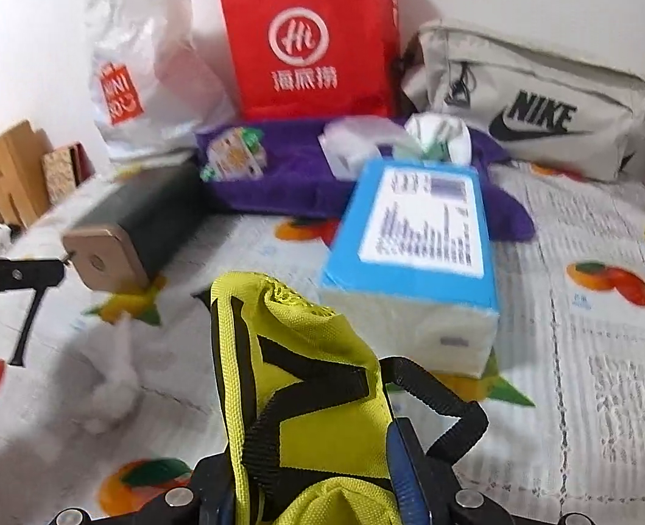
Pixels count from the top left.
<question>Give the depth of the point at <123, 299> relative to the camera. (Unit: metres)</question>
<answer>0.279 m</answer>
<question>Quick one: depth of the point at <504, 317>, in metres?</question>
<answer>0.224 m</answer>
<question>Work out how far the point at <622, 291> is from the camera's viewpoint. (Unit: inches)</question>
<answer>9.1 in</answer>
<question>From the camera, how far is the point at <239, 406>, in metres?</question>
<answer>0.086 m</answer>
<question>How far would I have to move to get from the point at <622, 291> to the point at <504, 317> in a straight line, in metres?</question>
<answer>0.124 m</answer>
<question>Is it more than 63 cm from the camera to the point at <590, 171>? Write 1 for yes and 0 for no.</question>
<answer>0</answer>
